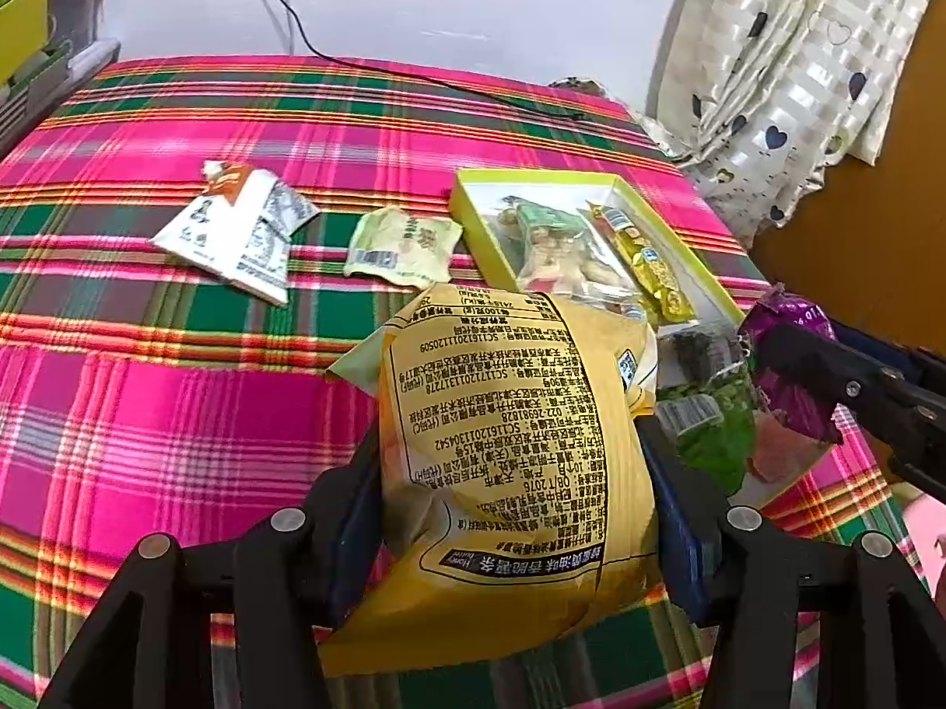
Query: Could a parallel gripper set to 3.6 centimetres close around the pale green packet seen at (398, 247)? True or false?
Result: False.
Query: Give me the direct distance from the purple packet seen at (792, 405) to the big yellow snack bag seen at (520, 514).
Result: Around 12.6 centimetres.
